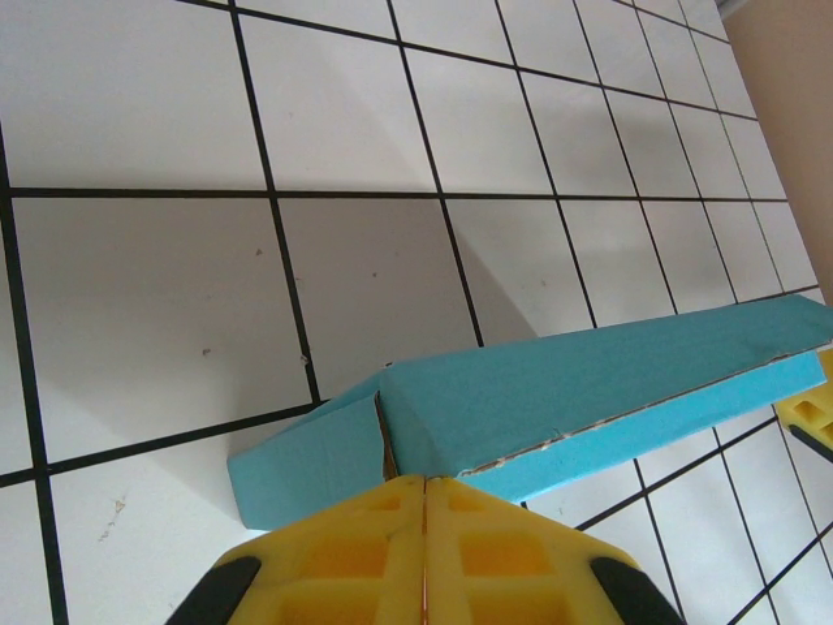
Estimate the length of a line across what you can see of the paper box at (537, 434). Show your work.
Actual span ~ 3.7 cm
Endpoints: (522, 342), (547, 489)
Span in pixels = sqrt((547 - 522)**2 + (489 - 342)**2) = 149 px
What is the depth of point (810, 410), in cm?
22.9
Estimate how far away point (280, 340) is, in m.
0.224
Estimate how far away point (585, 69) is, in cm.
41.5
